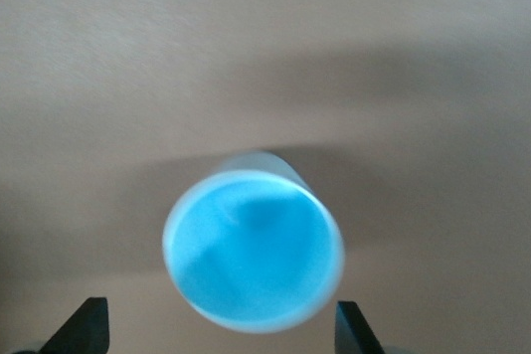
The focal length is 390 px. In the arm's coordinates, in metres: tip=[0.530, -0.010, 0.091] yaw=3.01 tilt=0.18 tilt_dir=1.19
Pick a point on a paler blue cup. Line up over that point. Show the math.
Paler blue cup: pixel (254, 245)
Spot straight below the gripper: (232, 261)
Error right in the image ≈ 0.011 m
Error up in the image ≈ -0.003 m
Image right, in the arm's axes = (cos(yaw), sin(yaw)) = (cos(3.01), sin(3.01)) = (-0.991, 0.131)
Image up, in the arm's axes = (-sin(yaw), cos(yaw)) = (-0.131, -0.991)
Move = error right × image right + error up × image up = 0.011 × (-0.991, 0.131) + (-0.003) × (-0.131, -0.991) = (-0.011, 0.004) m
Goal = tip + move = (0.530, -0.010) + (-0.011, 0.004) = (0.519, -0.006) m
Distance to move = √((-0.011)² + 0.004²) = 0.012 m
Already lined up (within 0.02 m)? 0.012 < 0.02, so yes
